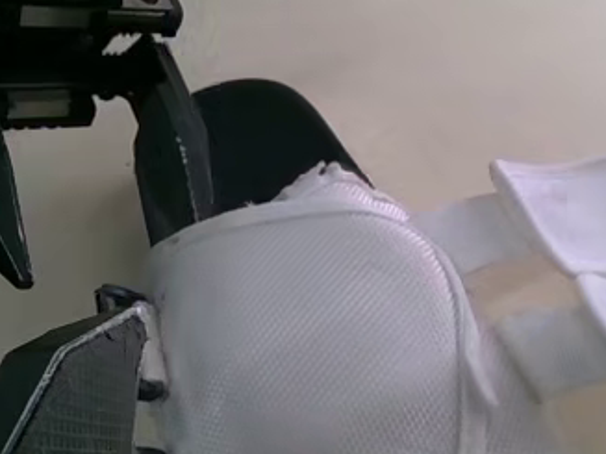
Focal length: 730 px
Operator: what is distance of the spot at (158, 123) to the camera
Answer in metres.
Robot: 0.224 metres
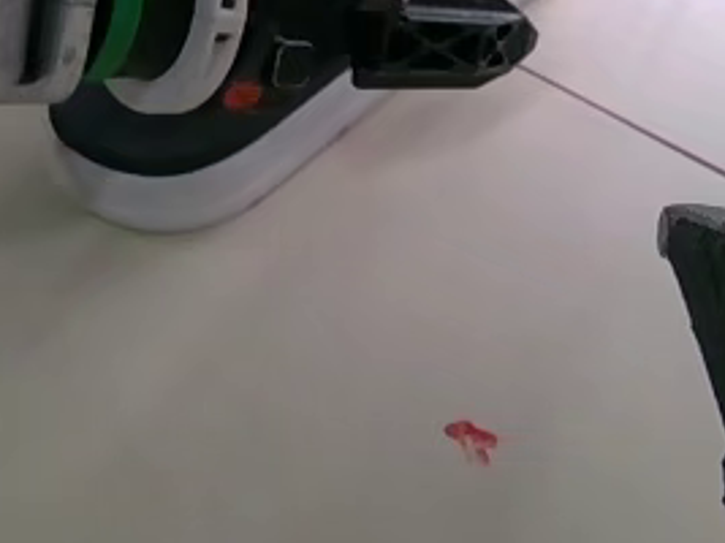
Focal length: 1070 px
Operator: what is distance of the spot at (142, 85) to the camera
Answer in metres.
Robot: 0.270 metres
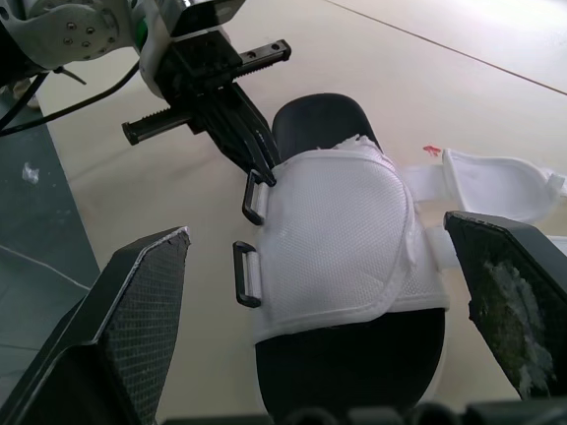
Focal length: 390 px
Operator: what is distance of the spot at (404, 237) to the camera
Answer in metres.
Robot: 0.160 metres
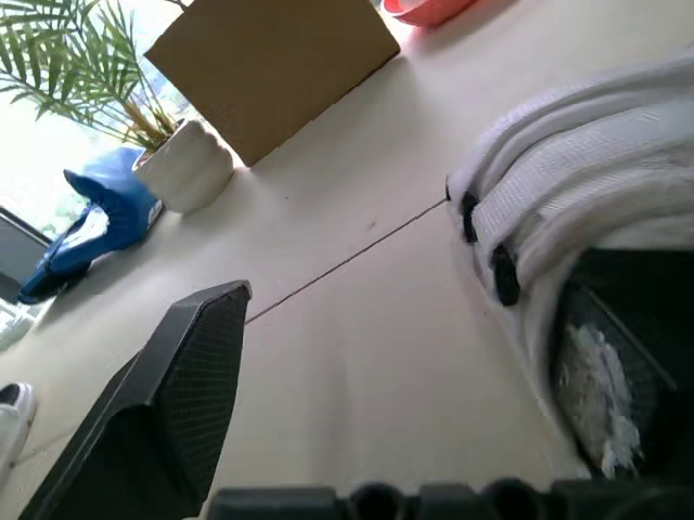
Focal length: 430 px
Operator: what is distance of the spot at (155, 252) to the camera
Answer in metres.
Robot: 0.442 metres
